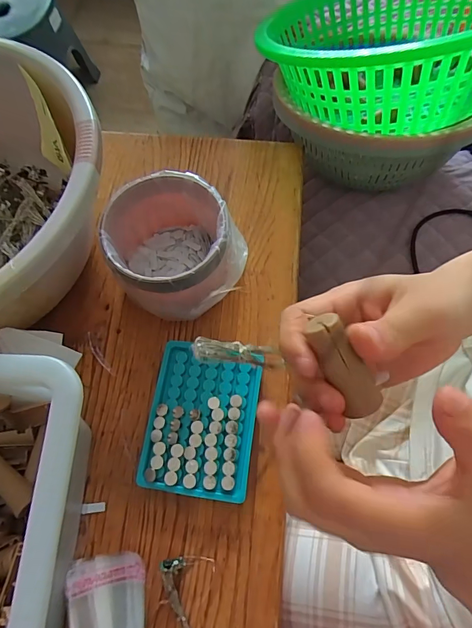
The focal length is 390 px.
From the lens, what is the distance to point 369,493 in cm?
16.0

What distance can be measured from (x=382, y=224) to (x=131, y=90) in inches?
42.92

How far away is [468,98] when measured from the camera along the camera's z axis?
40.7 cm

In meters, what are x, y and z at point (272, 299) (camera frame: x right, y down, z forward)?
(0.039, -0.016, 0.416)

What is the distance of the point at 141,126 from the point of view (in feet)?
3.976

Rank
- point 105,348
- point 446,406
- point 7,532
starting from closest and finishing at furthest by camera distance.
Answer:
point 446,406 → point 7,532 → point 105,348

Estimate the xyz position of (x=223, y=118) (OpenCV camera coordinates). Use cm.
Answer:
(-2.7, -43.4, 86.5)

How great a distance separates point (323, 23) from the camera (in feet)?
1.823

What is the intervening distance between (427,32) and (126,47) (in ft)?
4.026

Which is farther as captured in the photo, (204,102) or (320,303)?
(204,102)

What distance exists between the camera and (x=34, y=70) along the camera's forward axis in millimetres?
367

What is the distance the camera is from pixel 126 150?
1.605 ft

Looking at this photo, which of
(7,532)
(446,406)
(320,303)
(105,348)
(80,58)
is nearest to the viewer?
(446,406)

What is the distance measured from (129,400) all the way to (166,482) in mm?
87

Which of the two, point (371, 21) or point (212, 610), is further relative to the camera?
point (371, 21)

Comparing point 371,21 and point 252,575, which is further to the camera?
point 371,21

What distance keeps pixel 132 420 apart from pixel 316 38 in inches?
22.74

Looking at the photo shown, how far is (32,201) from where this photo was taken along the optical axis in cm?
41.6

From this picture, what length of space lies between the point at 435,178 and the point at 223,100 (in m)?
0.483

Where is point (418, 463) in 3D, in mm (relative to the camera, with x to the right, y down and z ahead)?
(163, 134, 349)

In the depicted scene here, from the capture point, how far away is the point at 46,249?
11.64 inches

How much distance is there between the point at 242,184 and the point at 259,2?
0.370m

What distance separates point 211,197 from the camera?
366 mm
